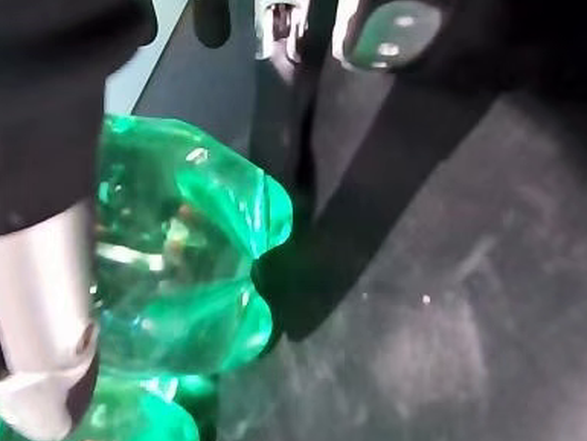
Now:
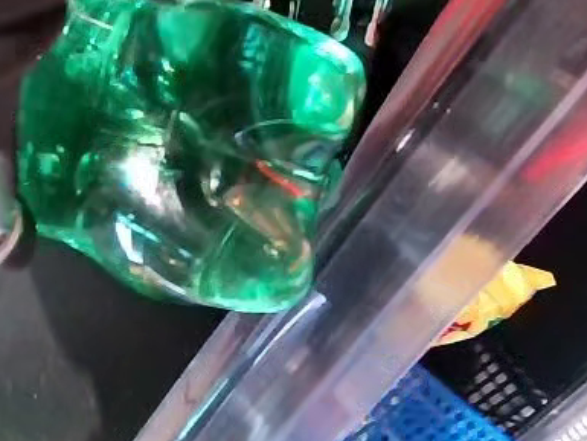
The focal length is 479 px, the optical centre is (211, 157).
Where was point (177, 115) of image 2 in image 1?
moved
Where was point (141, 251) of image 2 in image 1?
moved
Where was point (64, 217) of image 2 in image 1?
moved
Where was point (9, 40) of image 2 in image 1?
on the gripper
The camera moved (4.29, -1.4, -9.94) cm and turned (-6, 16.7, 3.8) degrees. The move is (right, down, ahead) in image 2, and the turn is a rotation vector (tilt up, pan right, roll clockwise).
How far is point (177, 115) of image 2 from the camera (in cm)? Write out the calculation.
Match in image 1: it moved, so can't triangulate
Estimated depth ≈ 11.0 cm
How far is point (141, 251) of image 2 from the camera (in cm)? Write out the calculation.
Match in image 1: it moved, so can't triangulate
Estimated depth ≈ 10.4 cm
